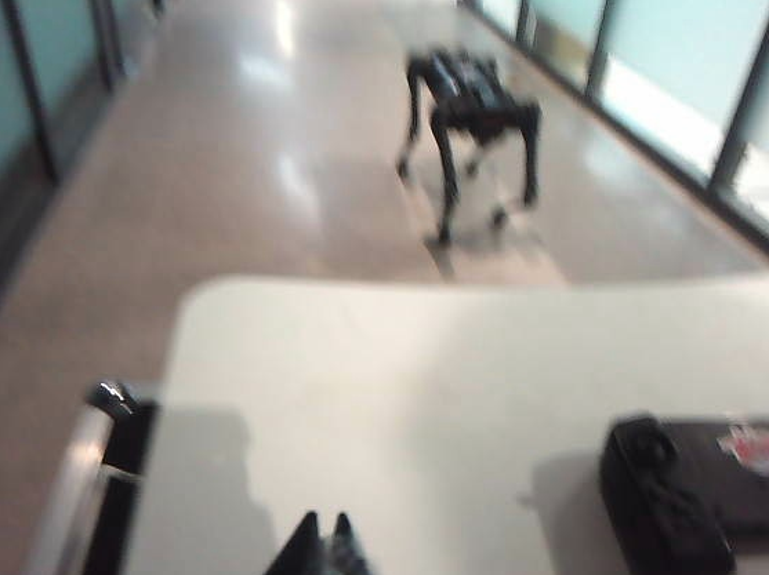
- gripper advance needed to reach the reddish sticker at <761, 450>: 23 cm
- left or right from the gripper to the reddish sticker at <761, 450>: right
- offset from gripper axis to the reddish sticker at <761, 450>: 24 cm to the right and 20 cm down
